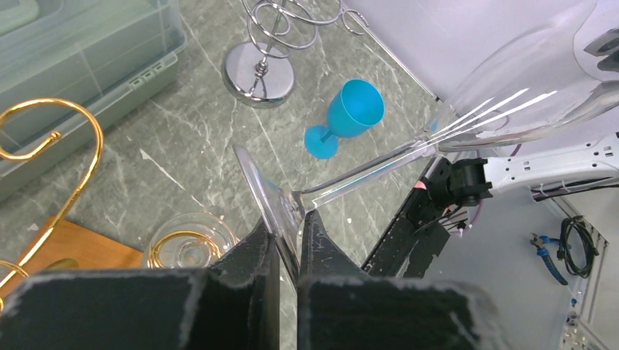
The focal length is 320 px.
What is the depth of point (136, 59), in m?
0.43
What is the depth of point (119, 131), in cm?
51.7
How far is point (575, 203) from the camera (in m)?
0.88
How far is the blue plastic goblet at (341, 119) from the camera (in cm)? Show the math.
Physical size ≈ 6.8 cm
Edge pixels: (328, 109), (360, 134)
Size in the image = √((360 - 328)² + (134 - 109)²) = 41 px
Distance = focal length · physical size / size in the image = 320 · 6.8 / 41 = 53.1 cm
